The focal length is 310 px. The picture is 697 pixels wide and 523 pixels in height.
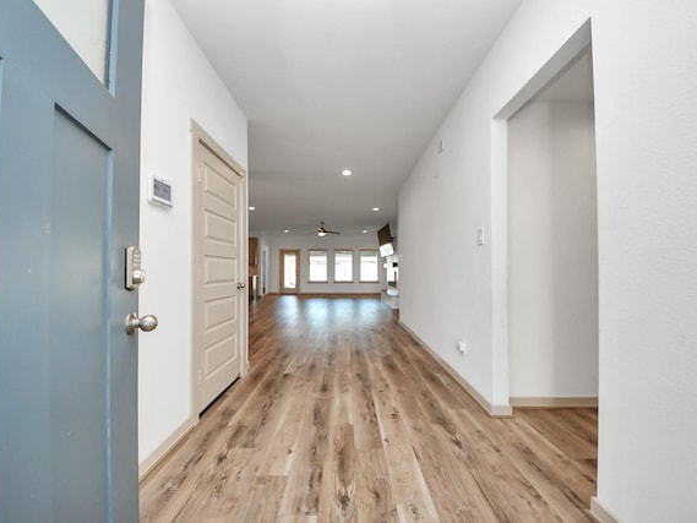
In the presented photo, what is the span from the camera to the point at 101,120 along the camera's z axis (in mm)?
716

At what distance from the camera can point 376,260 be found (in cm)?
1349

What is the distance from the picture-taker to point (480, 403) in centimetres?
243

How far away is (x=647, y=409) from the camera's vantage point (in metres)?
1.10

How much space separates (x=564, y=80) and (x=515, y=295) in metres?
1.61

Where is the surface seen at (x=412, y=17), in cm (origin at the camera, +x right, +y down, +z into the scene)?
(39, -151, 193)

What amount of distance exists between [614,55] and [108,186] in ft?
5.92

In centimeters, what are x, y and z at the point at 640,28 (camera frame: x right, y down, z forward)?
(103, -82, 112)

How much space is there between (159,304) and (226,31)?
1808 millimetres

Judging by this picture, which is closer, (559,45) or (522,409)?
(559,45)

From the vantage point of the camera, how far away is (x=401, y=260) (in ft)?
20.5

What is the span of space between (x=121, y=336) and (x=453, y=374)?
288cm

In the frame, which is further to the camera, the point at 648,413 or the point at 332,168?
the point at 332,168

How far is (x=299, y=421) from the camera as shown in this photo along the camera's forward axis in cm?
214

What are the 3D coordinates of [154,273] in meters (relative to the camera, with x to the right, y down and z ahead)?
(-1.05, 0.07, 1.67)

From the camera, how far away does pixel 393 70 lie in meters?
2.47

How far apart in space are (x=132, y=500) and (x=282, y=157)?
4.06 metres

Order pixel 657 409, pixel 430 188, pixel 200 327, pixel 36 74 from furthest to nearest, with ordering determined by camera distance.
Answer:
pixel 430 188 → pixel 200 327 → pixel 657 409 → pixel 36 74

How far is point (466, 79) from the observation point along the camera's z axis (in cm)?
262

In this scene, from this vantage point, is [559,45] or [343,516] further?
[559,45]

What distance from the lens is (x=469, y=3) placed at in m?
1.85

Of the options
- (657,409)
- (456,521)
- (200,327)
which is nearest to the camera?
(657,409)

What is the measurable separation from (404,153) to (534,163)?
2032 mm
